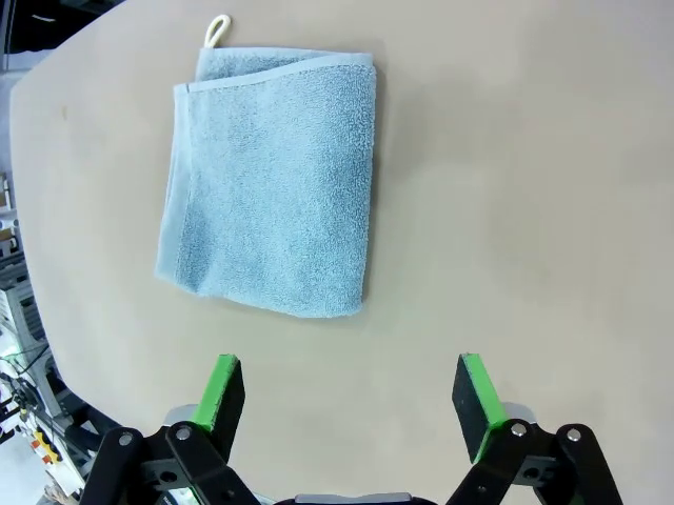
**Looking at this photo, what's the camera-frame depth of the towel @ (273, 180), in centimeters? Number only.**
27.8

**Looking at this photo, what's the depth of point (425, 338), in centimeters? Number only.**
26.9

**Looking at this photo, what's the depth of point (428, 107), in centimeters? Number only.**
22.2

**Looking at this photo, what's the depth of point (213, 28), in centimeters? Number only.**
26.3

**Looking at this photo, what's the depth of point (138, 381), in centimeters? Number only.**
46.0

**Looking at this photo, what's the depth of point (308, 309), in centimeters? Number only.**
27.5

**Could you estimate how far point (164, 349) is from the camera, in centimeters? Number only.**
40.5

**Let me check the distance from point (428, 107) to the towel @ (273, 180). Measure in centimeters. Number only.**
12.4

